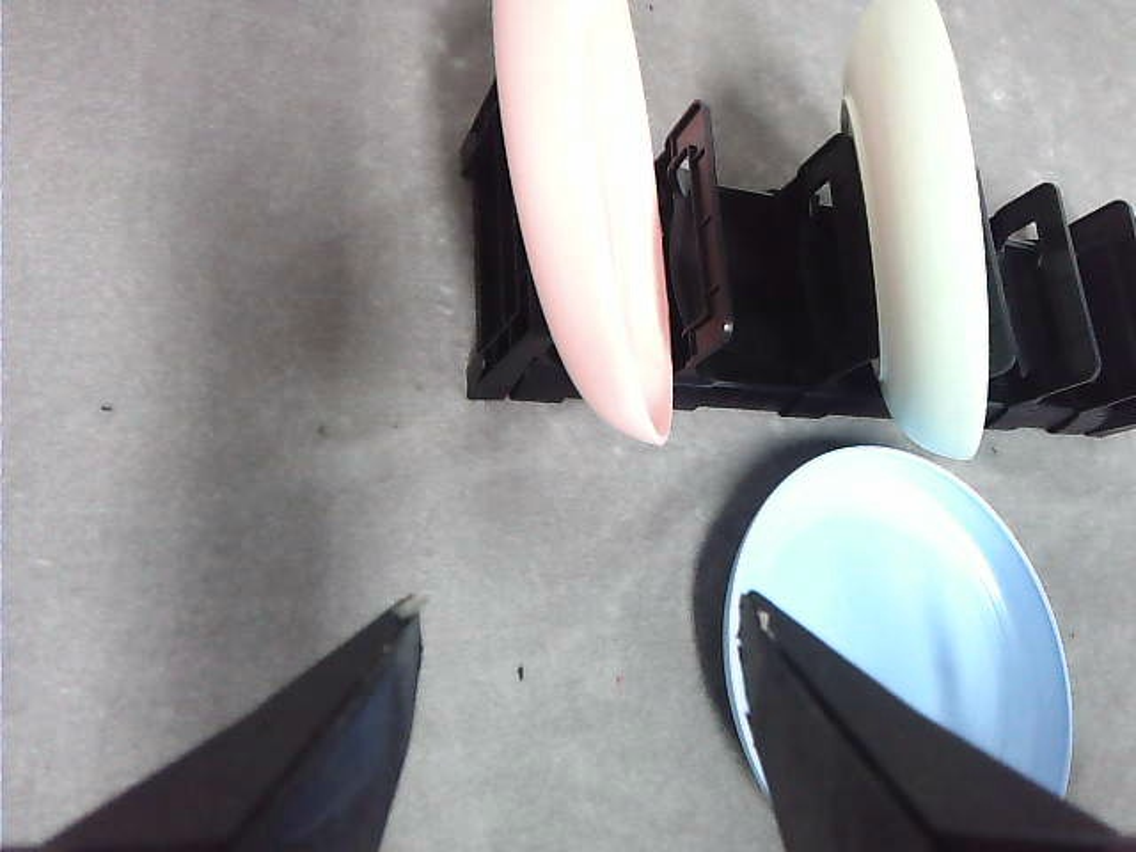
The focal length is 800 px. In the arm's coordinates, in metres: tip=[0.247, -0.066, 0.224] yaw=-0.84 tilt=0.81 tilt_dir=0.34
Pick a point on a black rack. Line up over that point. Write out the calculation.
Black rack: pixel (764, 302)
Where the gripper would land: (381, 696)
Offset right in the picture ≈ 0.175 m
Offset up in the picture ≈ 0.194 m
Picture right, in the arm's axes = (cos(yaw), sin(yaw)) = (cos(-0.84), sin(-0.84)) = (0.667, -0.745)
Picture up, in the arm's axes = (-sin(yaw), cos(yaw)) = (0.745, 0.667)
Move = offset right × picture right + offset up × picture up = 0.175 × (0.667, -0.745) + 0.194 × (0.745, 0.667) = (0.261, -0.001) m
New position = tip + move = (0.247, -0.066) + (0.261, -0.001) = (0.508, -0.067) m
Distance to move = √(0.261² + (-0.001)²) = 0.261 m
Already lined up (within 0.02 m)? 0.261 ≥ 0.02, so no
